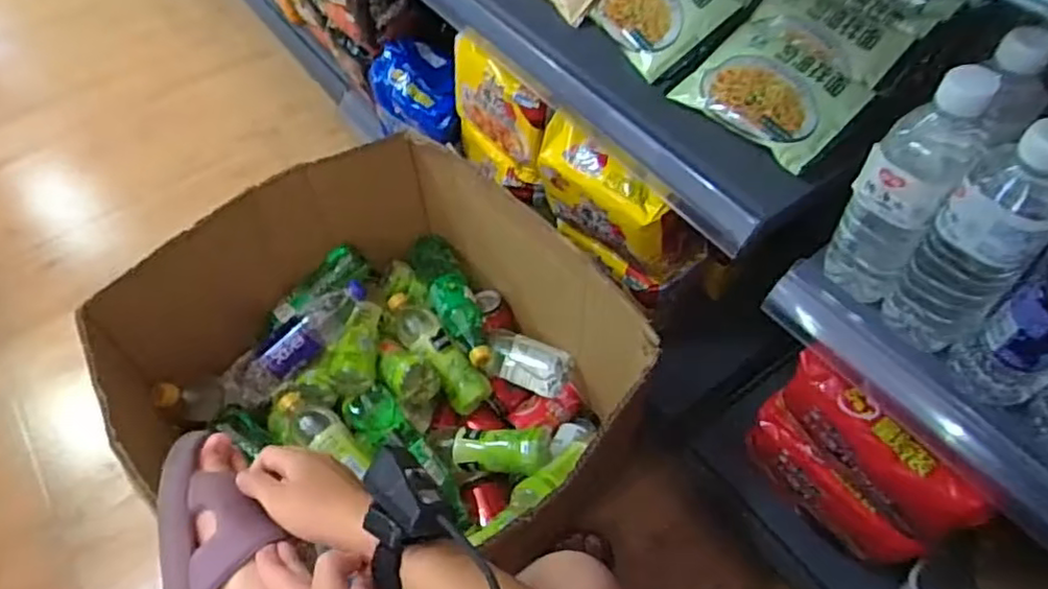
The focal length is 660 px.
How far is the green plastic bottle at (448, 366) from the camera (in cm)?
99.6
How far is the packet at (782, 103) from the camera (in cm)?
70.1
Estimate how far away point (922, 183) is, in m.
0.492
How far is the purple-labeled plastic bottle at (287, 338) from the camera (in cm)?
94.2
